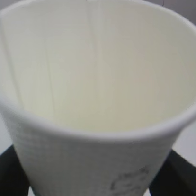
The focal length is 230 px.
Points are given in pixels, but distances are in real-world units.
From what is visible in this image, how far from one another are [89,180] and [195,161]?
26.3 cm

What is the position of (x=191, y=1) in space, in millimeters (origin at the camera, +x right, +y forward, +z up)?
(525, 1354, 548)

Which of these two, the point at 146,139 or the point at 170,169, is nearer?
the point at 146,139

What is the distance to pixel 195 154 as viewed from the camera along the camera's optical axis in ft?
0.997

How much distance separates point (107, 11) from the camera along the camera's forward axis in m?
0.108

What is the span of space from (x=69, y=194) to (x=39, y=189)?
0.051ft

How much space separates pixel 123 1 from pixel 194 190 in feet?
0.258

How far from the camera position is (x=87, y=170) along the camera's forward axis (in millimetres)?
63

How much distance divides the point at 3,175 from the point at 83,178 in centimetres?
3.5

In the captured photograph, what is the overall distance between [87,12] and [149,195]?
0.213m

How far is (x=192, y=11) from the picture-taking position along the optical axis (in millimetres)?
1394

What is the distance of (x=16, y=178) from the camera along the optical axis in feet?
0.315

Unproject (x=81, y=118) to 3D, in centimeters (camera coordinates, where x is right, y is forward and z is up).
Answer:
(-1.0, 14.5, -1.3)

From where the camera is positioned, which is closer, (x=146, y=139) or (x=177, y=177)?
(x=146, y=139)

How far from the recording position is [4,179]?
0.279ft

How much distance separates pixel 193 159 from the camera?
0.976 ft

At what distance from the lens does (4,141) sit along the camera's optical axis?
0.990 ft

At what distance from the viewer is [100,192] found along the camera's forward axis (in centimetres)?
7.3

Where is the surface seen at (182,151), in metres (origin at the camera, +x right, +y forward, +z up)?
(0.107, 0.306, -0.068)

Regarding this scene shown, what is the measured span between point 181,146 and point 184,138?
0.049ft
